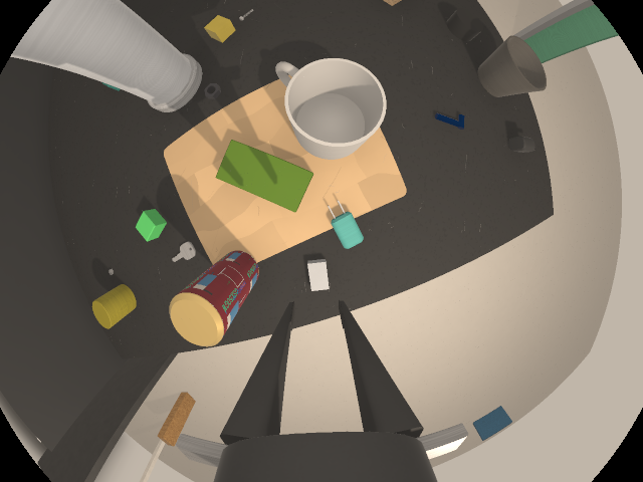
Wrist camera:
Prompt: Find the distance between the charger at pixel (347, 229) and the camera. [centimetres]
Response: Roughly 25.8 cm

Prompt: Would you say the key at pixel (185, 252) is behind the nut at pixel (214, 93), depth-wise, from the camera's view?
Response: Yes

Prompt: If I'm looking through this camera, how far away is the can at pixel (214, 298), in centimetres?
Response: Roughly 16.2 cm

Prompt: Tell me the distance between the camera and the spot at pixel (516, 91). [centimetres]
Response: Roughly 18.1 cm

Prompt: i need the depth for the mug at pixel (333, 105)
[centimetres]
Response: Roughly 23.6 cm

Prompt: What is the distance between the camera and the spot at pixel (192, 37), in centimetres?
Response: Roughly 20.1 cm

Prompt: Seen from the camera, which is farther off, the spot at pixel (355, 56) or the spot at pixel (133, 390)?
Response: The spot at pixel (133, 390)

